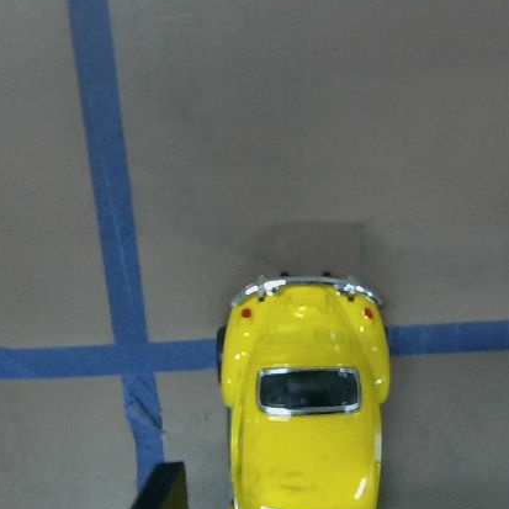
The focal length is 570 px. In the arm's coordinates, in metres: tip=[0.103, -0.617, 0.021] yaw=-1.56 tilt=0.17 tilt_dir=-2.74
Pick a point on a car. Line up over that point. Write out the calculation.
Car: at (303, 358)
Spot straight below the gripper: (356, 475)
Error right in the image ≈ -0.014 m
Error up in the image ≈ 0.036 m
Image right, in the arm's axes = (cos(yaw), sin(yaw)) = (cos(-1.56), sin(-1.56)) = (0.011, -1.000)
Image up, in the arm's axes = (-sin(yaw), cos(yaw)) = (1.000, 0.011)
Move = error right × image right + error up × image up = -0.014 × (0.011, -1.000) + 0.036 × (1.000, 0.011) = (0.036, 0.014) m
Goal = tip + move = (0.103, -0.617) + (0.036, 0.014) = (0.139, -0.603) m
Length of the move = √(0.036² + 0.014²) = 0.039 m
Lined up already (within 0.02 m)? 0.039 ≥ 0.02, so no
